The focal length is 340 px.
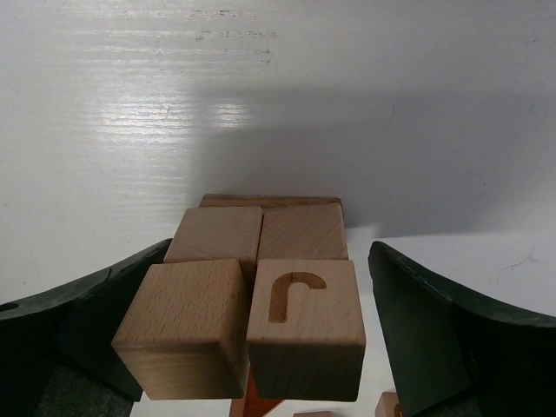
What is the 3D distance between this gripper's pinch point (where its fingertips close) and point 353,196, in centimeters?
4.1

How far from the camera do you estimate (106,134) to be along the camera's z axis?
5.26 inches

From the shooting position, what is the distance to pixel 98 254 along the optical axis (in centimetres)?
17.2

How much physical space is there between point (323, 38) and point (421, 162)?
61 millimetres

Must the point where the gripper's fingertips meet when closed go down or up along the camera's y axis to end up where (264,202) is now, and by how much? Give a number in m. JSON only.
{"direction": "up", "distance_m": 0.020}

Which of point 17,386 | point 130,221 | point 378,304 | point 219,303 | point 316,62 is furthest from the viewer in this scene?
point 130,221

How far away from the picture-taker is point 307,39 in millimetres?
112

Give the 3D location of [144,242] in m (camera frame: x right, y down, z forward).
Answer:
(-0.069, 0.018, 0.166)

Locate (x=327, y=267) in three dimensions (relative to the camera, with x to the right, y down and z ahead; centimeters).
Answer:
(1.3, 1.8, 10.2)

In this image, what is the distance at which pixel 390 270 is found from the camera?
120mm

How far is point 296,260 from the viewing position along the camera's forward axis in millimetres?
106

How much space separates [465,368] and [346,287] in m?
0.034

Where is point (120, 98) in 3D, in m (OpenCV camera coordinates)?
(-0.061, -0.040, 0.125)

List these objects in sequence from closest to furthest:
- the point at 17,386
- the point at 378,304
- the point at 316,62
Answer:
the point at 17,386, the point at 316,62, the point at 378,304

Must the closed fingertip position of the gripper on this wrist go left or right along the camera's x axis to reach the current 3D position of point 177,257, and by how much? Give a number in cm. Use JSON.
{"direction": "left", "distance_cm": 3.0}

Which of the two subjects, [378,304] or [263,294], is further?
[378,304]

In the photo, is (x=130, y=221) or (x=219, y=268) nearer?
(x=219, y=268)

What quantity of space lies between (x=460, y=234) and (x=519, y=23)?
3.40 inches

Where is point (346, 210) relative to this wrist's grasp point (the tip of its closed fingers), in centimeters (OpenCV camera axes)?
(3.2, -1.7, 0.1)

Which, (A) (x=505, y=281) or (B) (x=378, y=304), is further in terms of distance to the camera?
(A) (x=505, y=281)

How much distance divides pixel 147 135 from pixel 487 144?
132 millimetres

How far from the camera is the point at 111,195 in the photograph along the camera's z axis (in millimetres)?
150

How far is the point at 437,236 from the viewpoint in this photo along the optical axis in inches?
6.17

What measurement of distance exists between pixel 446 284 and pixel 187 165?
0.342ft

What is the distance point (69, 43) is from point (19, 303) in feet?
0.283

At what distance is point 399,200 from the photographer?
0.146 m

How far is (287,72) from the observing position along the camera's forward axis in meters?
0.118
